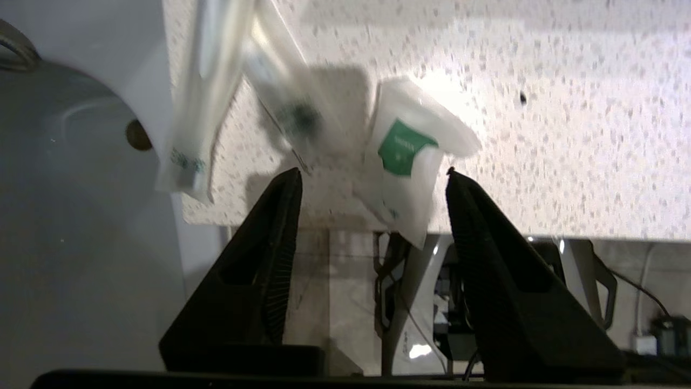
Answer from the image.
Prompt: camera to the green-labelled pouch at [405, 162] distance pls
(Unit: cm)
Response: 19.1 centimeters

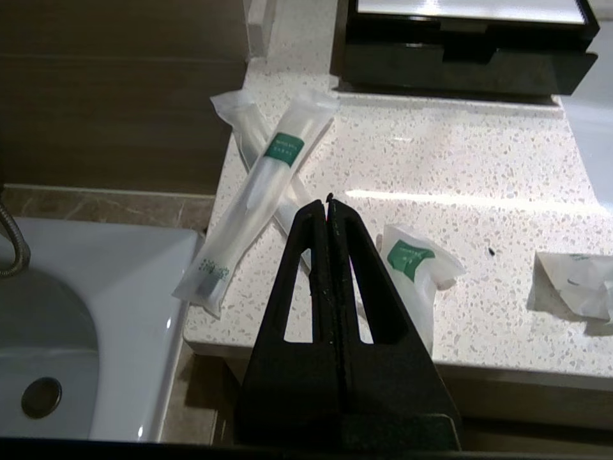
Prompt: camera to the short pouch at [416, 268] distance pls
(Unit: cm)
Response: 28.2 centimeters

